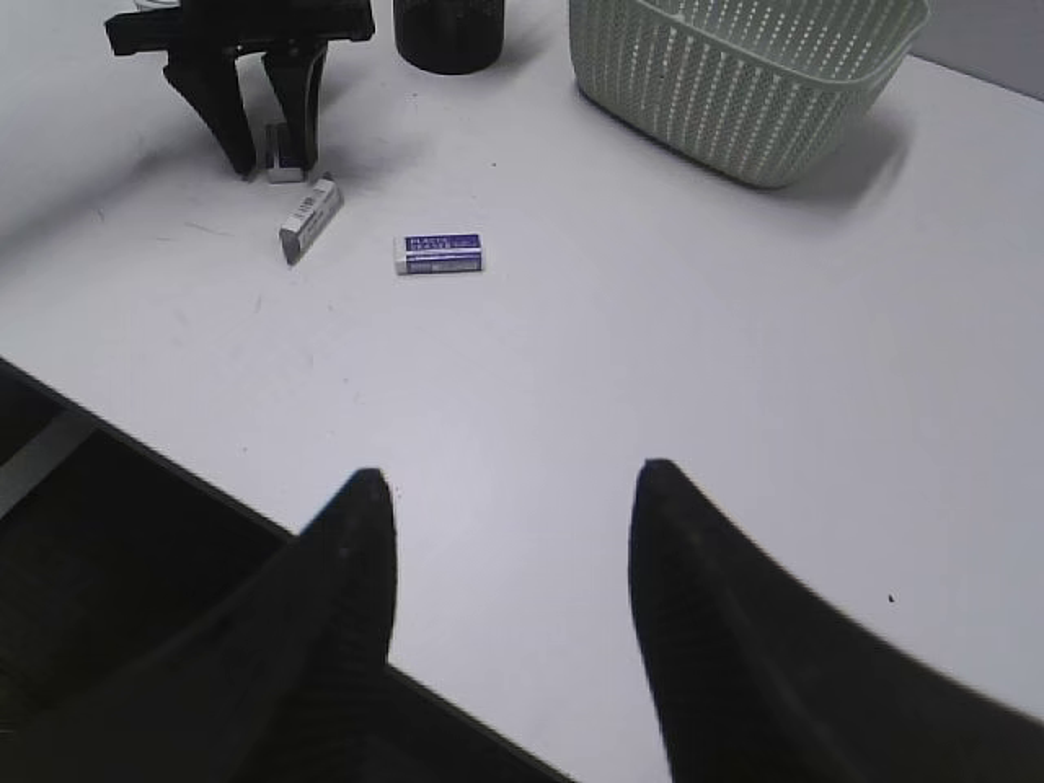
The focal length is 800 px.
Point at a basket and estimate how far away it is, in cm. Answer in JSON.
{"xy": [752, 85], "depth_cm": 44.4}
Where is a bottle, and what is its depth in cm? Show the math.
Position in the image: (447, 36)
Edges: (397, 37), (503, 37)
Apparent span = 503 - 397 = 106 px
Actual span ≈ 7.3 cm
Depth = focal length · actual span / apparent span = 800 · 7.3 / 106 = 55.1 cm
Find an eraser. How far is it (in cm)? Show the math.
Position in the image: (441, 253)
Edges: (395, 256), (483, 252)
Apparent span = √((483 - 395)² + (256 - 252)²) = 88 px
Actual span ≈ 4.8 cm
Depth = focal length · actual span / apparent span = 800 · 4.8 / 88 = 43.6 cm
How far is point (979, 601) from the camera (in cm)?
35.0
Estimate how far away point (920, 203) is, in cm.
50.7
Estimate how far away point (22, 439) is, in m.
1.137
